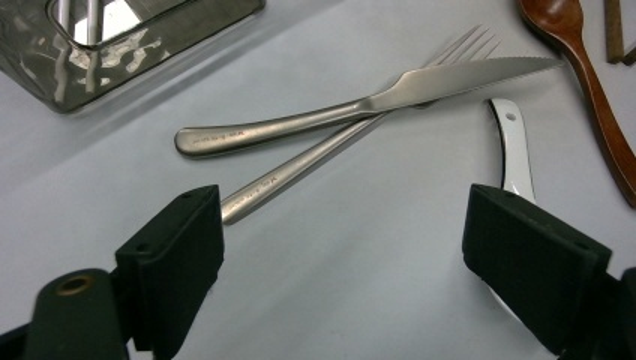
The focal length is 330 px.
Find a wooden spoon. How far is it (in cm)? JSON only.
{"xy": [552, 17], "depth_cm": 21.5}
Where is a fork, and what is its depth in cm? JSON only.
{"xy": [251, 198], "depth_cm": 17.7}
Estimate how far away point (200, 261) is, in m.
0.082
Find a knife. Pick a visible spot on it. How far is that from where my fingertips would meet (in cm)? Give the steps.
Where the fingertips would meet: at (345, 202), depth ~ 11.4 cm
Knife: at (434, 83), depth ~ 19.1 cm
Ahead = object depth - fingertip depth = 19.1 - 11.4 = 7.7 cm
Right of the fingertips ~ 5.9 cm
Down from the fingertips ~ -6.5 cm
Straight-line distance = sqrt(ahead**2 + right**2 + down**2) = sqrt(7.7**2 + 5.9**2 + (-6.5)**2) = 11.7 cm
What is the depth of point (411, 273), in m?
0.168
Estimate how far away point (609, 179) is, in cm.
19.1
